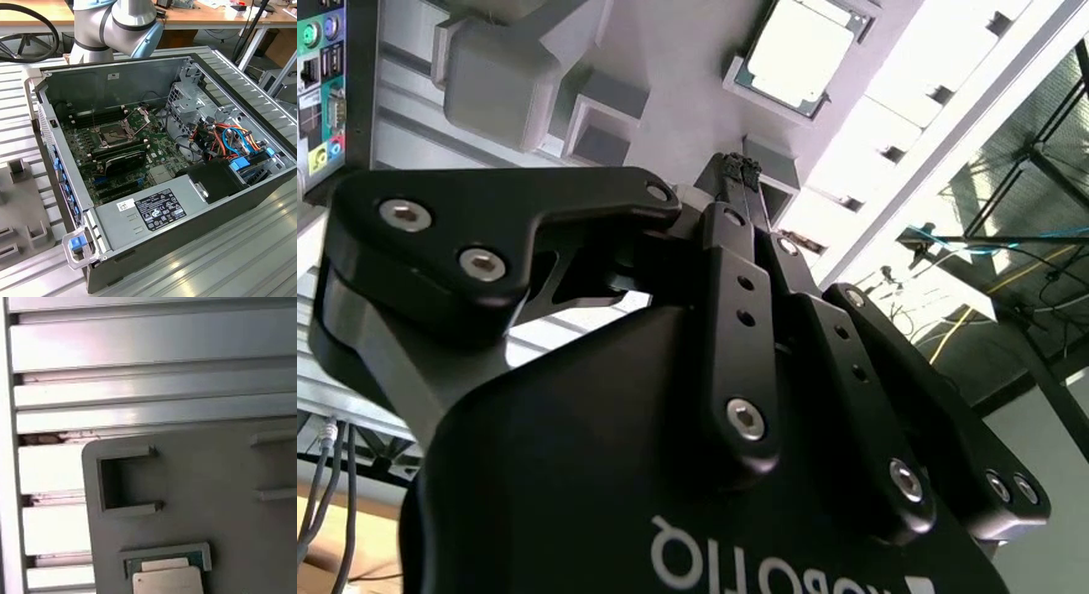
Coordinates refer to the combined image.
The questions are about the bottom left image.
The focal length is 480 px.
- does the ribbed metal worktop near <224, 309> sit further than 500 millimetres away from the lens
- no
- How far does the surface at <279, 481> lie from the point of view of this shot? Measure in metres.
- 0.298 metres
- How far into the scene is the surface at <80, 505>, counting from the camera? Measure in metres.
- 0.318 metres
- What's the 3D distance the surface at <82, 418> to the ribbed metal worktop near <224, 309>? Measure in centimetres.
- 11.8 centimetres
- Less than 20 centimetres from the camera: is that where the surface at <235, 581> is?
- no
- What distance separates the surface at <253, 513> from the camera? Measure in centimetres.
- 29.9 centimetres
